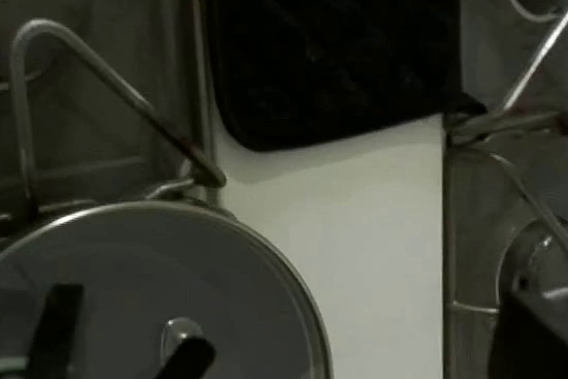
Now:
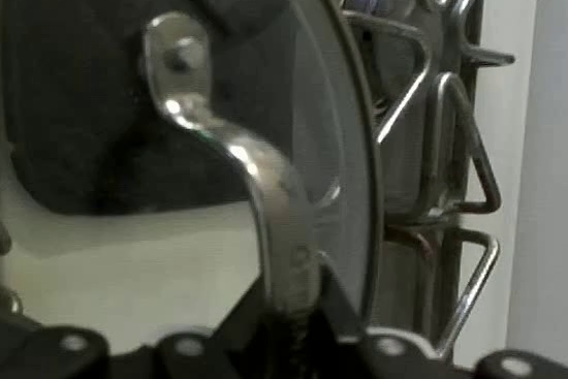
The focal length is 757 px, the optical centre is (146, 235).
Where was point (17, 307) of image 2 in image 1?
[234, 223]
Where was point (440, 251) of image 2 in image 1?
out of view
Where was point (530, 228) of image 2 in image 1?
out of view
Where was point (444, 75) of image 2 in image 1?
out of view
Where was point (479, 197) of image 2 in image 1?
out of view
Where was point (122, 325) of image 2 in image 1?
[316, 230]
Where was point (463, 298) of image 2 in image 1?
out of view
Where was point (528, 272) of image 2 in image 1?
out of view
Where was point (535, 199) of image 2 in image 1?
out of view
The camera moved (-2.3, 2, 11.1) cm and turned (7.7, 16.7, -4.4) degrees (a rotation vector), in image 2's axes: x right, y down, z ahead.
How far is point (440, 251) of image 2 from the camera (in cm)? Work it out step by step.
Same point in image 1: out of view, so can't triangulate
Depth by eye ≈ 50.5 cm
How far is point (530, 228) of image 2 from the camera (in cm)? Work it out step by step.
Same point in image 1: out of view, so can't triangulate
Depth by eye ≈ 59.2 cm
